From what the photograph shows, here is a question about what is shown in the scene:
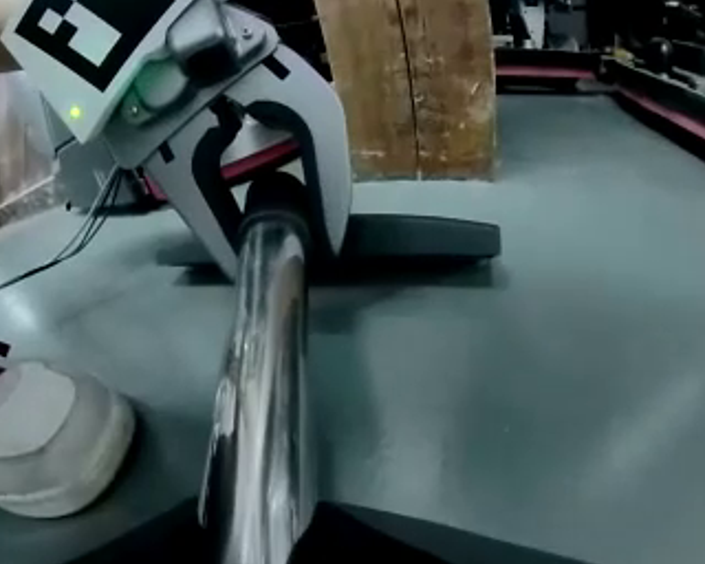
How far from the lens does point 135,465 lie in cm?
13.6

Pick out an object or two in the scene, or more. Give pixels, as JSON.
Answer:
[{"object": "wand", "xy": [263, 413]}]

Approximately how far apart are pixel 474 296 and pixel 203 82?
195 millimetres

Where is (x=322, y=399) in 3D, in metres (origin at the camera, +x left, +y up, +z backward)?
(0.014, -0.061, -0.167)

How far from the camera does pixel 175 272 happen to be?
0.968ft

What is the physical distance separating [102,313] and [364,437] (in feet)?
0.89

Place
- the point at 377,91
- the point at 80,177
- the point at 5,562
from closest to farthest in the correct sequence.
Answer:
the point at 5,562 < the point at 377,91 < the point at 80,177

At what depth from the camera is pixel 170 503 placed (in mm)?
120

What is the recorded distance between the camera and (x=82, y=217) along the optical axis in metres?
0.56

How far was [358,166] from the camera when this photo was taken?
14.55 inches

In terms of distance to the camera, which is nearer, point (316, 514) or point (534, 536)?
point (316, 514)

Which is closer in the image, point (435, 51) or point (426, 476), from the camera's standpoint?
point (426, 476)

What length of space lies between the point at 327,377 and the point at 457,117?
27.6 centimetres

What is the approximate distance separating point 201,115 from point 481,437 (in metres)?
0.20

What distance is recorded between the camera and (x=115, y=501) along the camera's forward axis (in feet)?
0.39

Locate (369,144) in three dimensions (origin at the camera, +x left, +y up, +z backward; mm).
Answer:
(-21, 144, -353)

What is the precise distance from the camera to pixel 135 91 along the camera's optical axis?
0.13 m

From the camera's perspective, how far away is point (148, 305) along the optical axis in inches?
10.13
